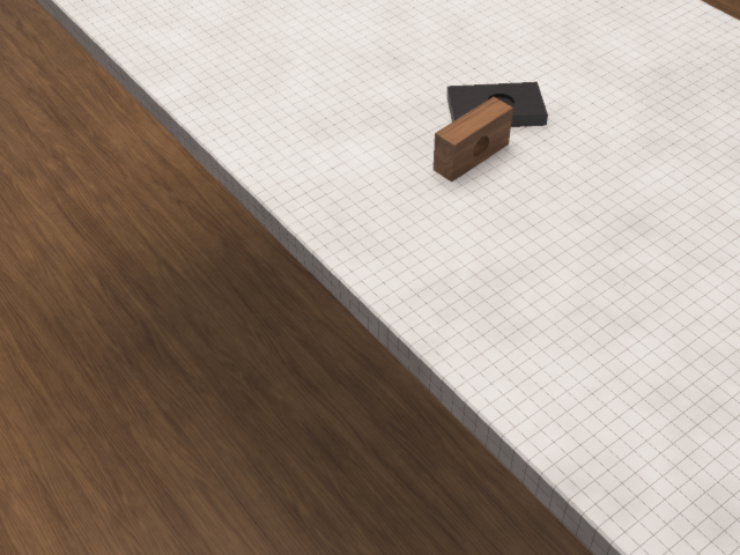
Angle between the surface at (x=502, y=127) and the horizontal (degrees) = 90
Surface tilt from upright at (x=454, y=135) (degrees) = 89
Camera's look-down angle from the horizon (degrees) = 46
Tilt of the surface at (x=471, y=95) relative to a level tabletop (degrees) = 0
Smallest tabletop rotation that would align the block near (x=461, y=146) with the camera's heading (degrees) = 47
